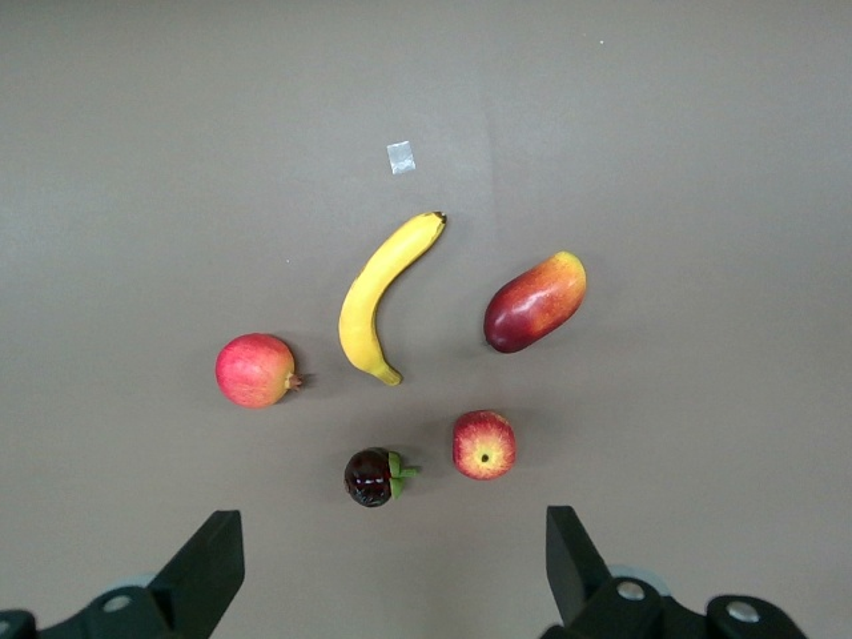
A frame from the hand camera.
Input: I'm aiming for the dark fruit at (374, 473): left or right from here?
Output: Left.
Input: Moving forward 72 cm along where it's aimed, does the hand stay short of the dark fruit at (374, 473)? Write 1 for yes and 0 for no.
Output: 0
Input: Tell me how to nudge the arm so it's aiming right at the oblong red-yellow mango-like fruit at (537, 302).
Output: Right: 11.1 cm and up: 5.5 cm.
Input: I'd like to know the vertical offset, gripper frame, from my fingers' line to the banana.
Output: Up: 12.2 cm.
Input: What is the fingertip distance to the apple at (483, 438)?
Output: ~36.5 cm.
